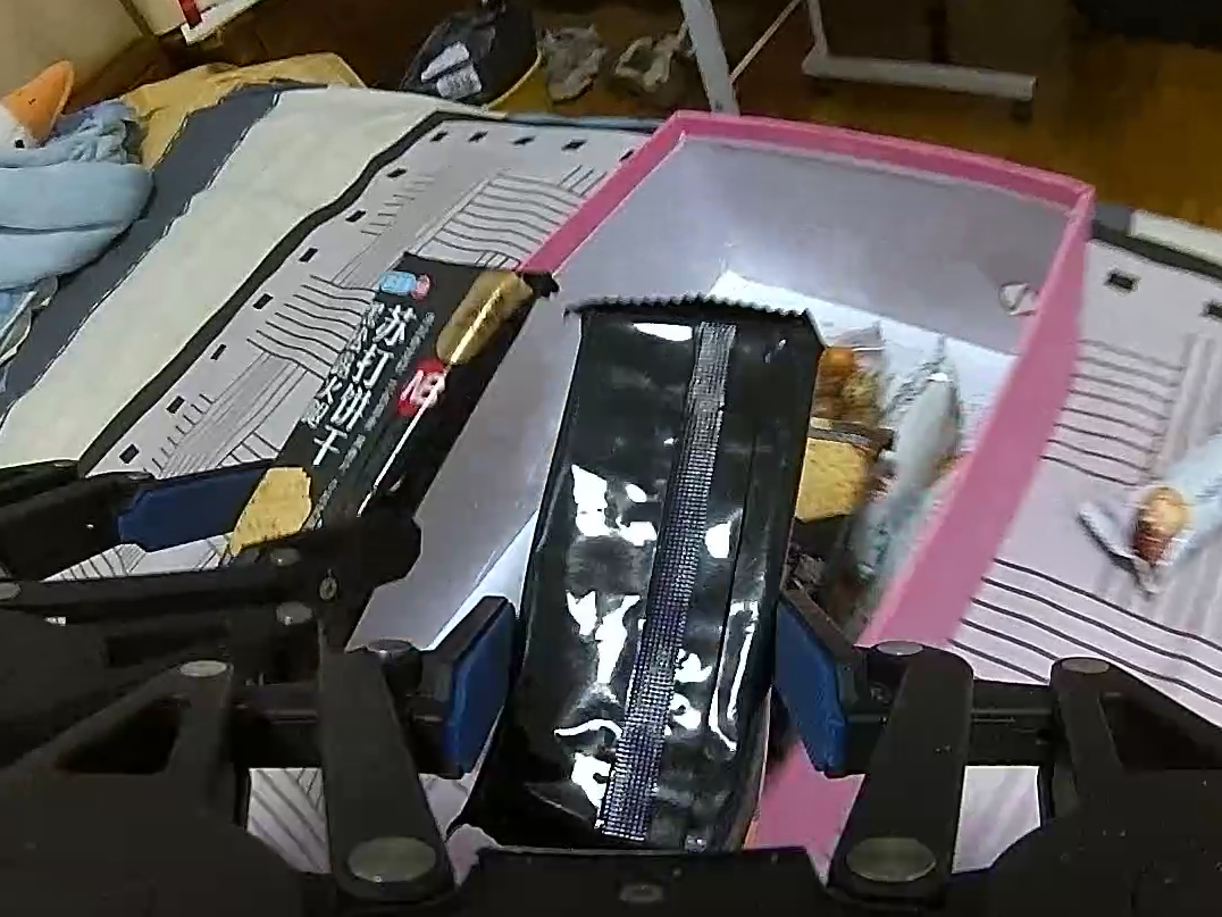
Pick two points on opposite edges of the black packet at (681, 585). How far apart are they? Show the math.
Actual size ≈ 4.1 cm
Edge pixels: (532, 552), (775, 607)
Size in the image = √((775 - 532)² + (607 - 552)²) = 249 px
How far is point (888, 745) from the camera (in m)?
0.076
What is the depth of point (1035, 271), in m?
0.326
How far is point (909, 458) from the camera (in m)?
0.307
